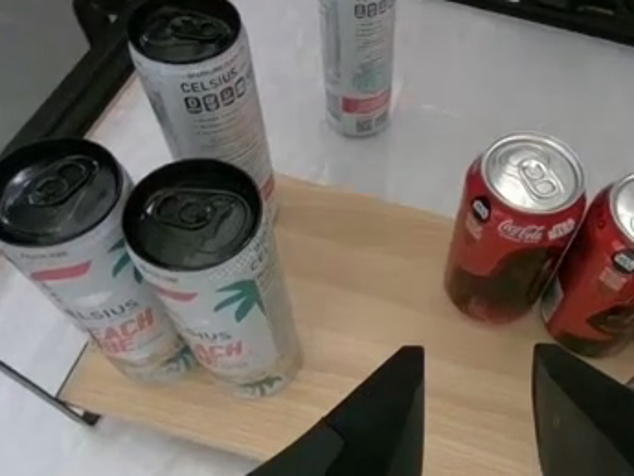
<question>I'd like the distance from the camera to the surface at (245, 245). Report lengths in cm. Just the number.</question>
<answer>24.1</answer>
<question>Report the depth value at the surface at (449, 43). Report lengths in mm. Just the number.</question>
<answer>598</answer>
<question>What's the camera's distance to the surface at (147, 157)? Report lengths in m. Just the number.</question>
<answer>0.533</answer>
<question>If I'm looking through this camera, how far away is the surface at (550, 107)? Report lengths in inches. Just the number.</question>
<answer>21.5</answer>
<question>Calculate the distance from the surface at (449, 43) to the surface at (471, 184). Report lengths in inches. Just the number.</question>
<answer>13.4</answer>
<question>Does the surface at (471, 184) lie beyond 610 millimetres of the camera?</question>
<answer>no</answer>
